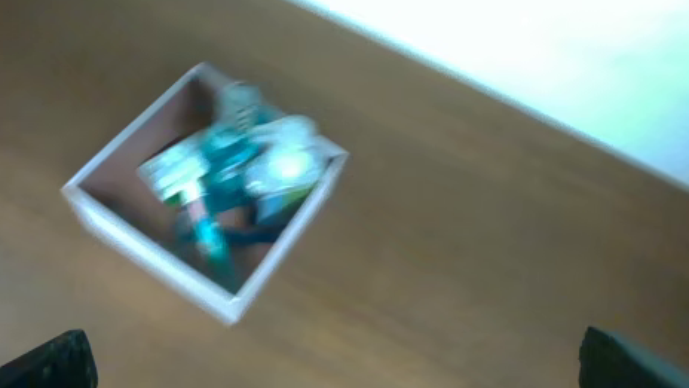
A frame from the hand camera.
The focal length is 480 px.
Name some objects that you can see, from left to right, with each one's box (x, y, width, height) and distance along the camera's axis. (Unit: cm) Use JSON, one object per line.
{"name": "white box", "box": [62, 62, 285, 262], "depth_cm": 51.5}
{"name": "teal plastic item", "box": [195, 216, 47, 78], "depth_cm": 49.9}
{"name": "teal plastic item", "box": [200, 123, 60, 91], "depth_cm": 45.0}

